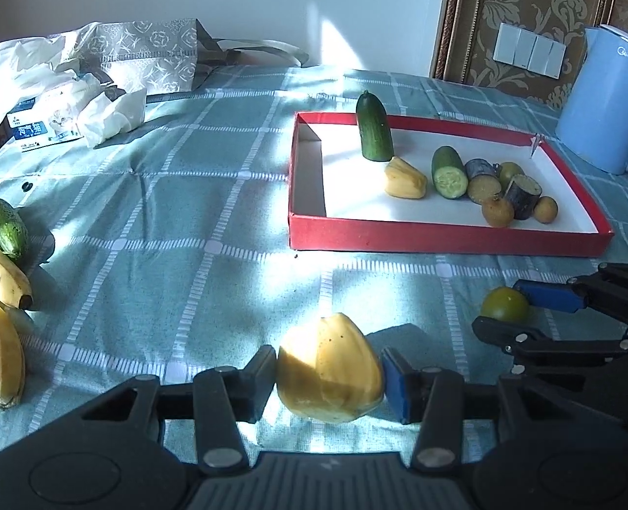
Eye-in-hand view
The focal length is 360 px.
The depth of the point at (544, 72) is 24.1 inches.
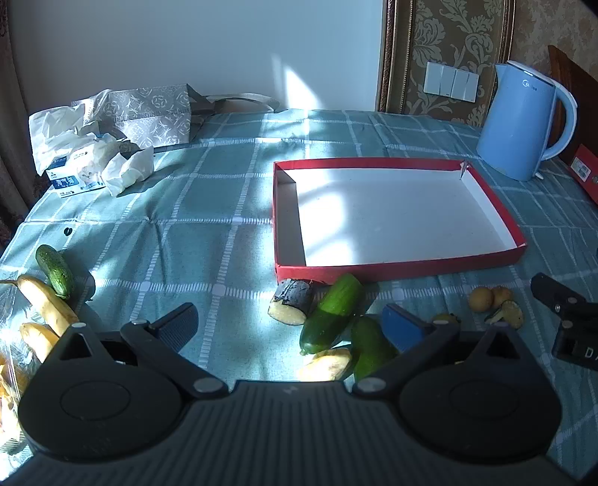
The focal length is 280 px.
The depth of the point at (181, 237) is 12.6 inches.
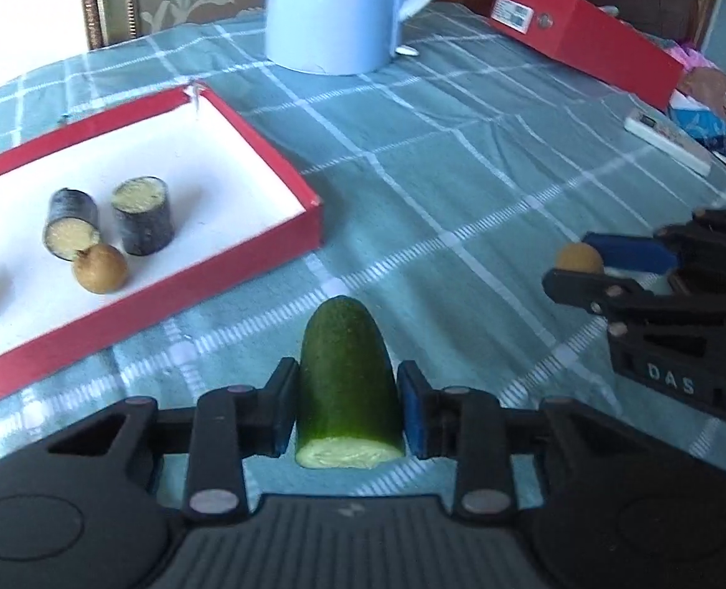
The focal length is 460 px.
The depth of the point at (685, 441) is 8.2 inches.
